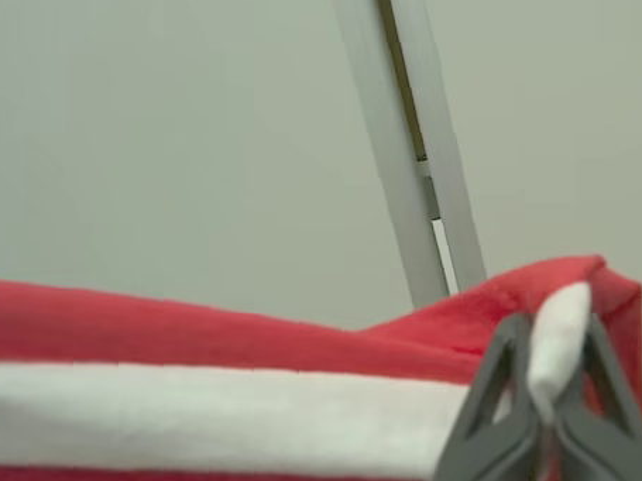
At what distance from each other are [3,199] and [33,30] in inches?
7.31

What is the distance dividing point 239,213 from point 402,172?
0.593ft

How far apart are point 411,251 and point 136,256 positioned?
0.997ft

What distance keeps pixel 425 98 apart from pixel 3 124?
47.0 centimetres

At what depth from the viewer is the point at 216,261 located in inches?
31.14

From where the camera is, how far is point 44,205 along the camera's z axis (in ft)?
2.83

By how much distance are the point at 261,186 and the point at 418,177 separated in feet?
0.54

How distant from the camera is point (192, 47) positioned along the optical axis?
0.77 metres

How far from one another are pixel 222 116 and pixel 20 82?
0.23m

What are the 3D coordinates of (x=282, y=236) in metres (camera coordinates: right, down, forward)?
(-0.035, -0.004, 0.758)

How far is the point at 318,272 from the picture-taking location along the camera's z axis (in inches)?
29.42

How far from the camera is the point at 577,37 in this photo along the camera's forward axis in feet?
1.99

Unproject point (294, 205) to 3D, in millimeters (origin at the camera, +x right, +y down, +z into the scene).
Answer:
(-24, -35, 748)

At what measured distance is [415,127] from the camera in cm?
68.9

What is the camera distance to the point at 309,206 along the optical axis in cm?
74.2

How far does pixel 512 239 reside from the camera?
65.3 cm

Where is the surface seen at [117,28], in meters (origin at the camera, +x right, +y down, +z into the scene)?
(-0.197, -0.214, 0.801)

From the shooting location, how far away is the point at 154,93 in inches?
31.22
